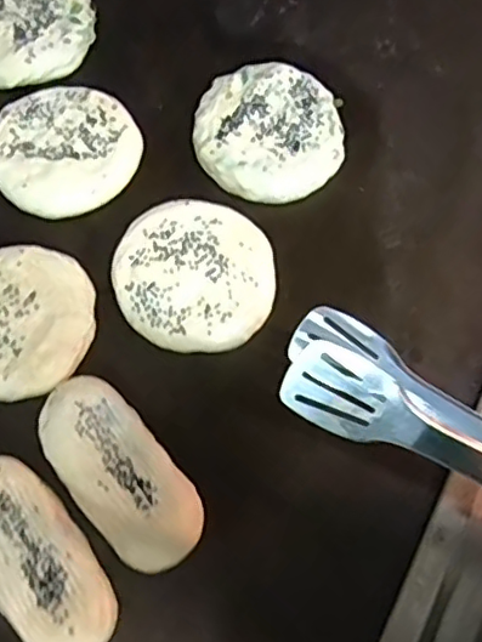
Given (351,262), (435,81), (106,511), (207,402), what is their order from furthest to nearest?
(435,81), (351,262), (207,402), (106,511)

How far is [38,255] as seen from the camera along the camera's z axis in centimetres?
52.9

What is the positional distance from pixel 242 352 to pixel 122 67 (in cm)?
29.4

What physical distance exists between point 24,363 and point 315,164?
0.899 ft

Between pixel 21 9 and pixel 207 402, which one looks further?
pixel 21 9

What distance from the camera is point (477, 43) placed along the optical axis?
62.5 cm

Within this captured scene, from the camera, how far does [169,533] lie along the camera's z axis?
1.438ft

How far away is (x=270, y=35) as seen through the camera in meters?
0.66

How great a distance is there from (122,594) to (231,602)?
7.4cm

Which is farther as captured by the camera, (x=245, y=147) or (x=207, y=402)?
(x=245, y=147)

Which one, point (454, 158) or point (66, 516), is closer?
point (66, 516)

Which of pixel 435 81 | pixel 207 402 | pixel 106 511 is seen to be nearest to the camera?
pixel 106 511

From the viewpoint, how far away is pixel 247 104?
57.9cm

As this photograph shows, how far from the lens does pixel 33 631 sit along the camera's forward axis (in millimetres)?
416

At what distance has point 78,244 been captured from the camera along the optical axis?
553mm

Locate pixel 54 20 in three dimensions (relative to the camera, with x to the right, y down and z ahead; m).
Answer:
(-0.164, -0.261, 0.622)

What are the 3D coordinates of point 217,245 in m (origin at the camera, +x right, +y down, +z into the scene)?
(-0.018, -0.056, 0.528)

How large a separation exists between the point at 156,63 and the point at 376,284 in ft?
0.93

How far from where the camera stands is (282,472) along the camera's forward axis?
477mm

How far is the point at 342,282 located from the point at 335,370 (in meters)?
0.20

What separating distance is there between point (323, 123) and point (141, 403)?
0.882ft

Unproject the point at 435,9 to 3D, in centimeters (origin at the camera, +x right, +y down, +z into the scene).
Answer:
(17.2, -27.5, 64.4)

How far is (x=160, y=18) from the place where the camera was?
645 mm
